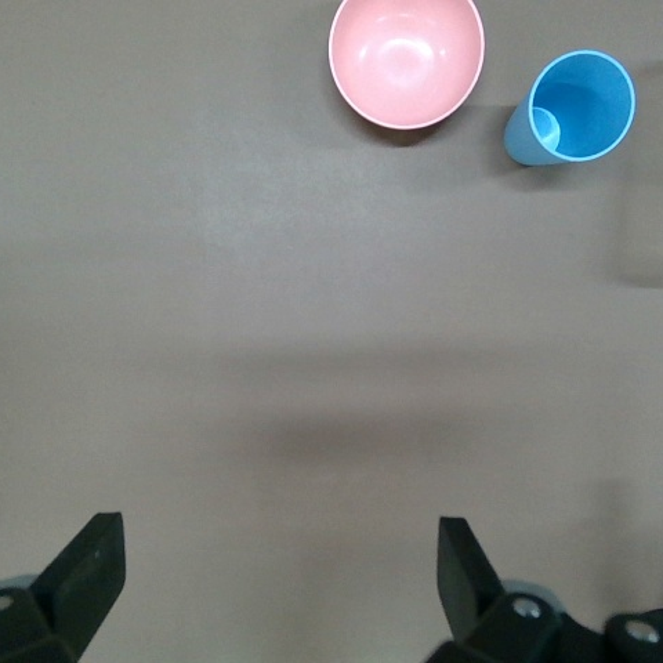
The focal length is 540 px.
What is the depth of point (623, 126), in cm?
42.2
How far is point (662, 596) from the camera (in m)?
0.588
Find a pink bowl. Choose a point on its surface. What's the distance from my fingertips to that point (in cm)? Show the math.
Where the fingertips would meet: at (286, 528), depth ≈ 16.4 cm
Pink bowl: at (405, 55), depth ≈ 50.5 cm
Forward = object depth - fingertip depth = 50.5 - 16.4 = 34.1 cm
Right of the fingertips ≈ 9.1 cm
Down from the fingertips ≈ -32.4 cm
Straight-line distance = √(forward² + right² + down²) = √(34.1² + 9.1² + (-32.4)²) = 47.9 cm
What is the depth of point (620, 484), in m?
0.570
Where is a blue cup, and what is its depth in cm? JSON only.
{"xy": [573, 116], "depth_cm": 49.3}
